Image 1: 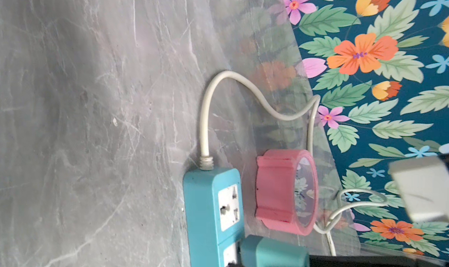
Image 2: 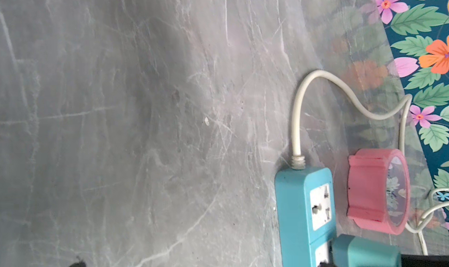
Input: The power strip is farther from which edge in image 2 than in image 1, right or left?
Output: left
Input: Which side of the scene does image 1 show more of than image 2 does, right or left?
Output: right
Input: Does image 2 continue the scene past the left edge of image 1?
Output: yes
